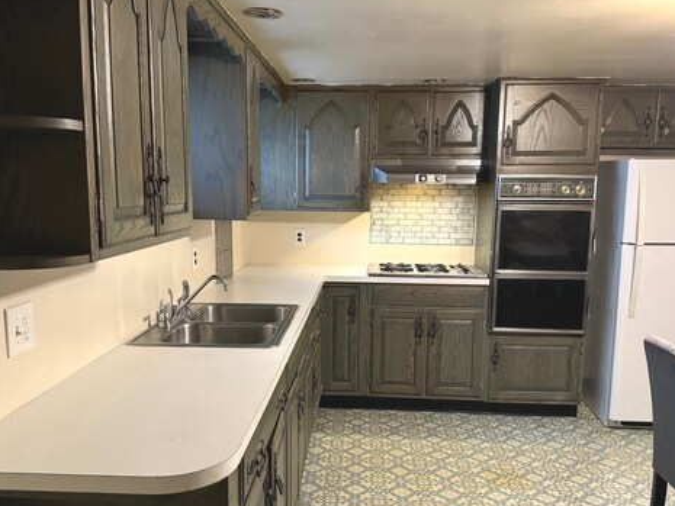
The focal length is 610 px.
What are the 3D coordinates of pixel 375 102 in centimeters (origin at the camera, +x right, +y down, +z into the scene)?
(25, -99, 410)

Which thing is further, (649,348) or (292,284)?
(292,284)

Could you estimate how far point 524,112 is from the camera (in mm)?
3857

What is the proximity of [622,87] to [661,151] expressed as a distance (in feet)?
1.99

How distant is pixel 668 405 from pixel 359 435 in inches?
78.1

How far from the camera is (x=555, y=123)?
386cm

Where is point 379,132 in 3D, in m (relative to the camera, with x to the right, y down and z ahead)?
(0.28, -0.80, 4.12)

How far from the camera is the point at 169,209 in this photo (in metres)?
1.85

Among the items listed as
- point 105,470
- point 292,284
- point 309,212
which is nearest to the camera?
point 105,470

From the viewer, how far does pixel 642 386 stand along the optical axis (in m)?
3.81

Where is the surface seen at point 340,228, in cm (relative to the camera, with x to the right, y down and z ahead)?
(2, -18, 453)

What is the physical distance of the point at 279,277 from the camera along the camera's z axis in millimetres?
3861

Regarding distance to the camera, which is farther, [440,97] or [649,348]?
[440,97]

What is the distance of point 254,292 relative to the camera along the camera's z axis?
3281mm

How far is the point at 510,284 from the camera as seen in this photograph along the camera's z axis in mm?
3949

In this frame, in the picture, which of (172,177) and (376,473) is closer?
(172,177)

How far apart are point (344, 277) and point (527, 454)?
1535mm

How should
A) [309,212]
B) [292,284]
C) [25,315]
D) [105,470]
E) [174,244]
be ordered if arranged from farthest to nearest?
[309,212] → [292,284] → [174,244] → [25,315] → [105,470]

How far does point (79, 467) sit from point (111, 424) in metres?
0.24

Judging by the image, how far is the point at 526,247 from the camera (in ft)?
12.9

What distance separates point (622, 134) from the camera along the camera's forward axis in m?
4.01

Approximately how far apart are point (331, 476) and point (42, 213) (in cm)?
227

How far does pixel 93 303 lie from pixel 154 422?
661mm
